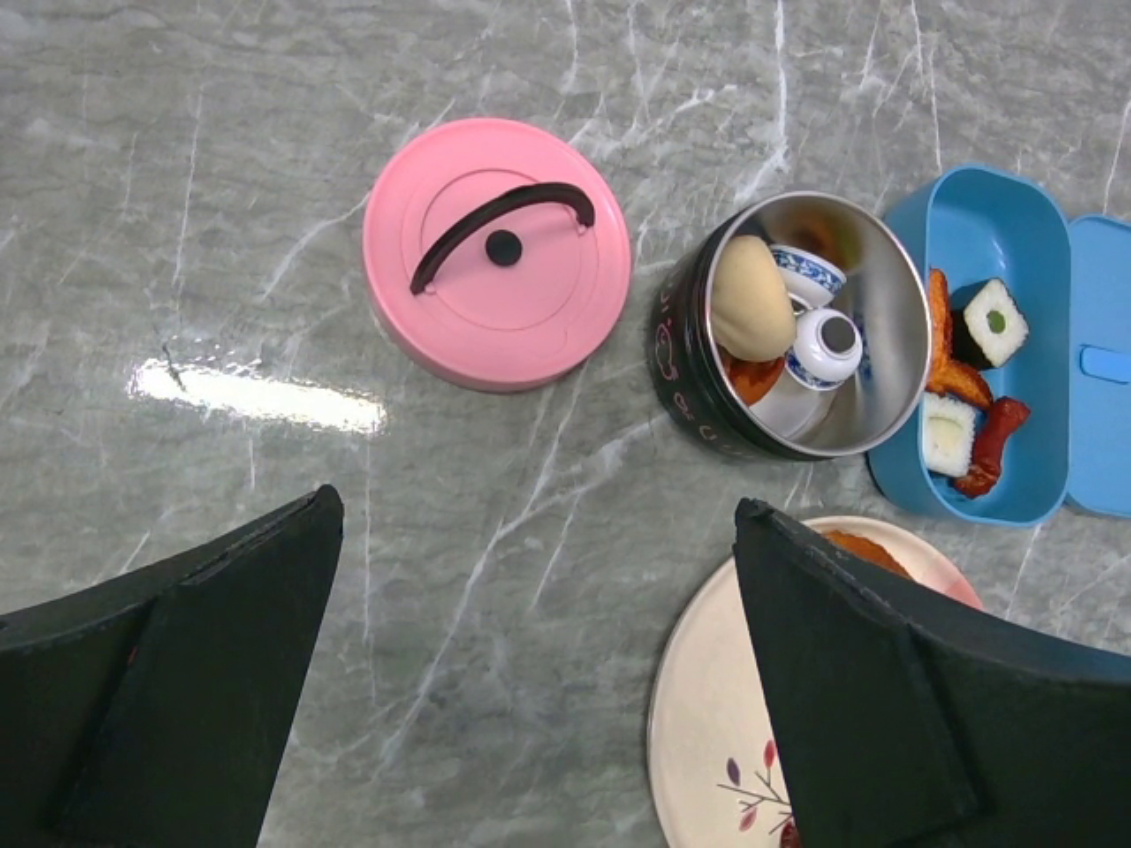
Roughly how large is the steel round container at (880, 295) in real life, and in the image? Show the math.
Real size ≈ 12.8 cm
Edge pixels: (651, 317), (930, 332)
Apparent size = √((930 - 651)² + (332 - 317)²) = 279 px
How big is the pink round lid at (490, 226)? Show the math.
Real size ≈ 12.2 cm
Edge pixels: (465, 121), (530, 387)
Apparent size = √((530 - 465)² + (387 - 121)²) = 274 px
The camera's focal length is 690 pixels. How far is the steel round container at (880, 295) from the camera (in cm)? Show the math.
Depth = focal length × real size / apparent size = 690 × 12.8 / 279 = 31.7 cm
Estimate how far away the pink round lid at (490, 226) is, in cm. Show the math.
Depth = focal length × real size / apparent size = 690 × 12.2 / 274 = 30.7 cm
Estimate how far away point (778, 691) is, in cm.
11.8
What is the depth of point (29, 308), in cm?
26.9
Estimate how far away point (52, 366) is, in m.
0.269
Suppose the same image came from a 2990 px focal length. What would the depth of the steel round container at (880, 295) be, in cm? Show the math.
Depth = focal length × real size / apparent size = 2990 × 12.8 / 279 = 137.2 cm
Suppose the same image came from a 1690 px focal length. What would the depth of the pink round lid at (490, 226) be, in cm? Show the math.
Depth = focal length × real size / apparent size = 1690 × 12.2 / 274 = 75.2 cm
